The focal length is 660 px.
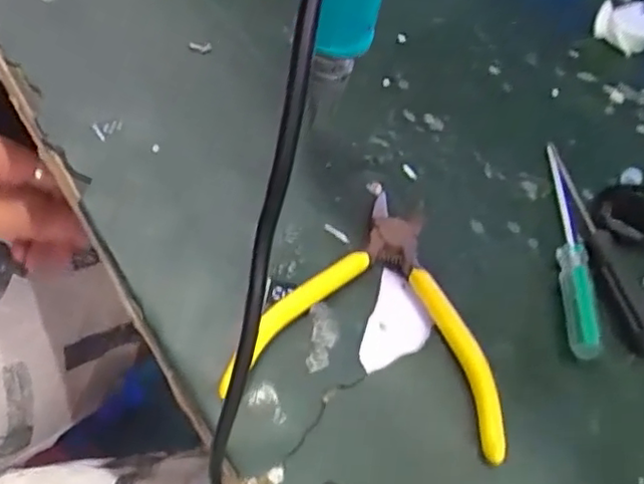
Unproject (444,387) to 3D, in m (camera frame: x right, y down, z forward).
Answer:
(0.048, 0.057, 0.259)

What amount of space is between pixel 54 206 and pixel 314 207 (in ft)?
0.703

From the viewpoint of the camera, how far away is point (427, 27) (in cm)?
40.6

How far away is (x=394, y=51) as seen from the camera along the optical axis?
385 millimetres

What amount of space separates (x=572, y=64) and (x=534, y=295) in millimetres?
170

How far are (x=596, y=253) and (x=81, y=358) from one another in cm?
37.3

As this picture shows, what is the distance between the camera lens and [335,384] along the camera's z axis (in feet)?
0.845

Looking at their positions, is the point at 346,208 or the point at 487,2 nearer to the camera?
the point at 346,208

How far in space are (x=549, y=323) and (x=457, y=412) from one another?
0.062 m

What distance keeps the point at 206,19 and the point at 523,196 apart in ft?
0.806

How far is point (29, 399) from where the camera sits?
0.464m

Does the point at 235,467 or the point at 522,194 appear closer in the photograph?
the point at 235,467

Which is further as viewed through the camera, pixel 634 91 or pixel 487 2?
pixel 487 2

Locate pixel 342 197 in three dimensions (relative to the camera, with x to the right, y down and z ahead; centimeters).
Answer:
(1.0, -2.1, 31.6)

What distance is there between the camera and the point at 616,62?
0.392 meters

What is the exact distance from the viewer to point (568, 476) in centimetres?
24.2

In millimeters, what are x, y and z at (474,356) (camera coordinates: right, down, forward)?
(59, 44, 254)

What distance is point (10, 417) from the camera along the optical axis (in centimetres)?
45.2

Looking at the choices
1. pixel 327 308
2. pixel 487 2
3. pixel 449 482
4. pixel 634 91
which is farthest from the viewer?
pixel 487 2

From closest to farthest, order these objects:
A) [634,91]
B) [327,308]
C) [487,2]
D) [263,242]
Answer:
[263,242] → [327,308] → [634,91] → [487,2]

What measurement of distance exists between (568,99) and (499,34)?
6.9cm

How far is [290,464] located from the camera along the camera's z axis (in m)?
0.240

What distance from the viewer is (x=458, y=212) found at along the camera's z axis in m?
0.314
